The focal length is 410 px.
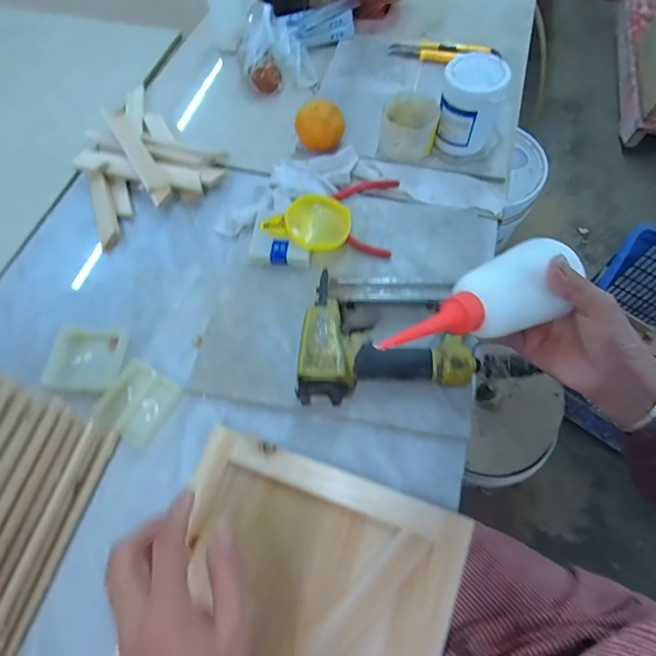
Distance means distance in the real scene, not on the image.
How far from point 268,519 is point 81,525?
0.586 feet

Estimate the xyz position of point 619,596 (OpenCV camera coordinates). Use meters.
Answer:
(0.286, 0.265, 0.403)

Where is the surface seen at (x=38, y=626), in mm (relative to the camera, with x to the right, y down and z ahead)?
(-246, 254, 348)

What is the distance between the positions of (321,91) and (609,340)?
58.3 centimetres

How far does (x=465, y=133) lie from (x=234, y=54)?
0.420 meters

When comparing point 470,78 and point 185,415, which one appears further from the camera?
point 470,78

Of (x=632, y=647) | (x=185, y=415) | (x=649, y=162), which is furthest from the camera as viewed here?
(x=649, y=162)

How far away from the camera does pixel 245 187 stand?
56.7 cm

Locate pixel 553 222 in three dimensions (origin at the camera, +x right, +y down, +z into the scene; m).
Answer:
(0.839, -0.392, 1.521)

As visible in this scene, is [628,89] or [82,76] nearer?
[82,76]

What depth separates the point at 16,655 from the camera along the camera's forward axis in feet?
1.111

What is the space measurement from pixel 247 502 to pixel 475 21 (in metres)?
0.937

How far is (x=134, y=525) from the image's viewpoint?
38.7cm

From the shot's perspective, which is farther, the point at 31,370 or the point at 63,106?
the point at 63,106

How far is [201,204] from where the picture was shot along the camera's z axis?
0.565m

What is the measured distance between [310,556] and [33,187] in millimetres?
771

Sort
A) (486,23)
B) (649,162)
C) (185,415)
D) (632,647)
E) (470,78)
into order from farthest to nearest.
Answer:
1. (649,162)
2. (486,23)
3. (470,78)
4. (185,415)
5. (632,647)

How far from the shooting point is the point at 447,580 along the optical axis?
0.343 m

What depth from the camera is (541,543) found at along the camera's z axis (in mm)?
943

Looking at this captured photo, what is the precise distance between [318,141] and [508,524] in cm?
92.6

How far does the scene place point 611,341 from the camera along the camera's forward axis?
11.84 inches

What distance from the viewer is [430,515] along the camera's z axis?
365mm

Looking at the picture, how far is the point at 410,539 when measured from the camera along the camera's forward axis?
358 mm
